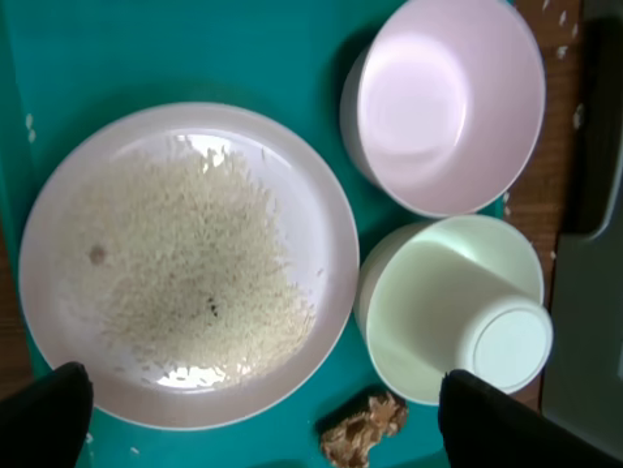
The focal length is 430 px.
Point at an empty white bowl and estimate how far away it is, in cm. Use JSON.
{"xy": [449, 104], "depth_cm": 26.8}
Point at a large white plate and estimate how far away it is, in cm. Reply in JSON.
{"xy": [188, 261], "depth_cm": 24.9}
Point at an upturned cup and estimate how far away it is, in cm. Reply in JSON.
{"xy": [507, 346], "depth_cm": 21.3}
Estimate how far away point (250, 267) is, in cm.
25.9
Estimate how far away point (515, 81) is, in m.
0.237
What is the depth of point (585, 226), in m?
0.308
